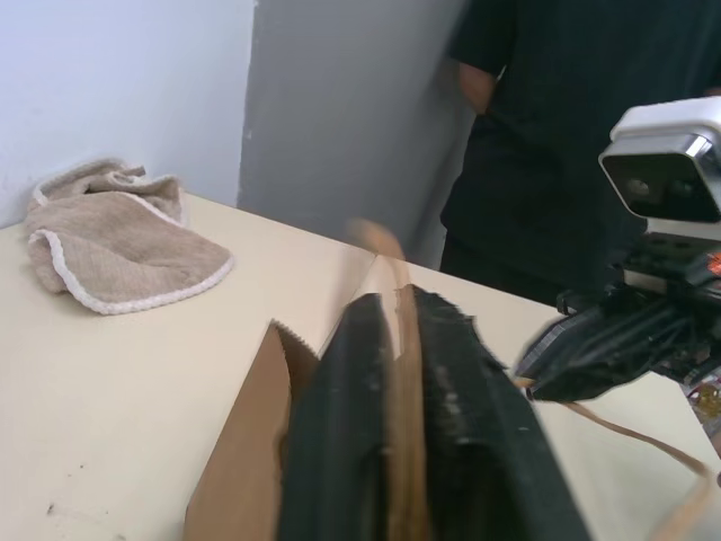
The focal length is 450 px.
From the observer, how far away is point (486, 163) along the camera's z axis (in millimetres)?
852

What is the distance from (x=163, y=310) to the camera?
1.435ft

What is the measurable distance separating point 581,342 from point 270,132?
0.876 m

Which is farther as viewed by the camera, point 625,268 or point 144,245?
point 144,245

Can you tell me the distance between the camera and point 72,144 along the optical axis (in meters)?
0.574

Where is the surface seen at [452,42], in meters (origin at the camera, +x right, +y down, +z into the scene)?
(0.183, -0.456, 0.869)

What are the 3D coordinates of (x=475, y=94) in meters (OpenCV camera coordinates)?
(0.225, -0.346, 0.852)

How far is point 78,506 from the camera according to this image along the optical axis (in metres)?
0.255

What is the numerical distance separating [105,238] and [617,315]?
48.4 cm

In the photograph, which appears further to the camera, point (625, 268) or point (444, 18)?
point (444, 18)

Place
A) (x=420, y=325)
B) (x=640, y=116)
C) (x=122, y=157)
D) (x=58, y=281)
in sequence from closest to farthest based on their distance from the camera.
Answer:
(x=420, y=325) → (x=640, y=116) → (x=58, y=281) → (x=122, y=157)

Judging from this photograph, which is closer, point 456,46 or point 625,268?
point 625,268

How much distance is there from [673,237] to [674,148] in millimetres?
49

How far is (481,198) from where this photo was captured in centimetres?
86.5

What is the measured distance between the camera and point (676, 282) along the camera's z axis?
7.49 inches

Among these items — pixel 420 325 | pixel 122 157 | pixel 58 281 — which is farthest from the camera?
pixel 122 157

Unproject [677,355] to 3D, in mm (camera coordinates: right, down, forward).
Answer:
(137, 35, 188)

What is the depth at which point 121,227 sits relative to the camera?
0.499 meters

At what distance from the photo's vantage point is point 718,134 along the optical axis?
168mm

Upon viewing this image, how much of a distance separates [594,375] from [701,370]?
2.24 inches

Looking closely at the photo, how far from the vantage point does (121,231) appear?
19.52 inches

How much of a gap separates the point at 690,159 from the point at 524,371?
105 millimetres

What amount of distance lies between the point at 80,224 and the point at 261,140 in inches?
21.27
